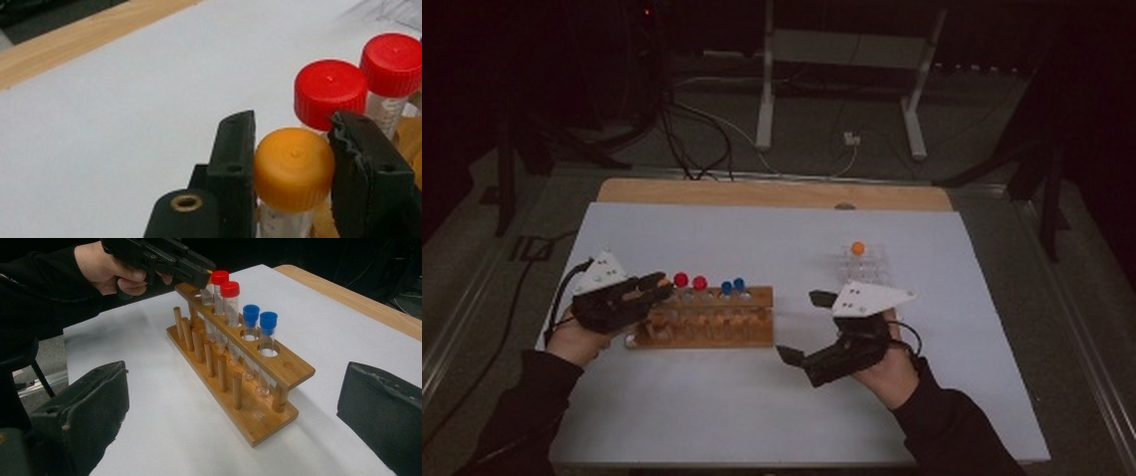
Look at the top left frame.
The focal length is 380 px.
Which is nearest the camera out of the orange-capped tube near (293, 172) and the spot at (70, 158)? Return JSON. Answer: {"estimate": "orange-capped tube near (293, 172)"}
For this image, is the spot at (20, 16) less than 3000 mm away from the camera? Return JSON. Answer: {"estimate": true}
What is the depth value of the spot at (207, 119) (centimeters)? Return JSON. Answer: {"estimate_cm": 29.1}
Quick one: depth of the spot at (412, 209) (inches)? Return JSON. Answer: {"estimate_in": 2.5}
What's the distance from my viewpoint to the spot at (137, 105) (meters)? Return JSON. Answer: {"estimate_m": 0.309}
